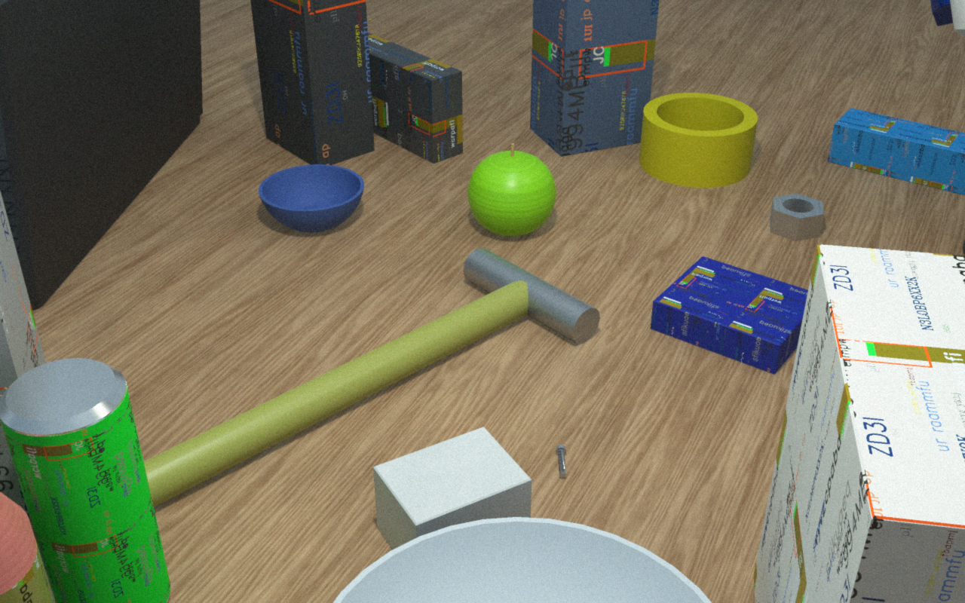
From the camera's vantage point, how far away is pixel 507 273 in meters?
0.758

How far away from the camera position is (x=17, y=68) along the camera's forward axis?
2.210 ft

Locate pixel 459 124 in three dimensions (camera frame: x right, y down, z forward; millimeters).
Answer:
(-21, -160, 970)

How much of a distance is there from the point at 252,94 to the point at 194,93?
10.5 cm

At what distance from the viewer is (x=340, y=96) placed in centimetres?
94.1

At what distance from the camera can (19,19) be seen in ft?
2.186

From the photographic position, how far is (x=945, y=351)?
38.0 cm

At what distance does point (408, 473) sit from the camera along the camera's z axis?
55.2cm

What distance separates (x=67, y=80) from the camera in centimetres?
74.5

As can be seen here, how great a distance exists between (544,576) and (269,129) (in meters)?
0.612

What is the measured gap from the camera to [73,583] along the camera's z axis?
19.34 inches

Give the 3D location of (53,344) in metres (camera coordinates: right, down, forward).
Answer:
(-0.290, 0.029, 0.728)

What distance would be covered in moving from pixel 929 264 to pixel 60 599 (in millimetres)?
415

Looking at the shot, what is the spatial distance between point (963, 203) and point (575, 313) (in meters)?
0.401

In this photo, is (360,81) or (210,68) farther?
(210,68)

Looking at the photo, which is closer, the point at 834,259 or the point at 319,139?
the point at 834,259
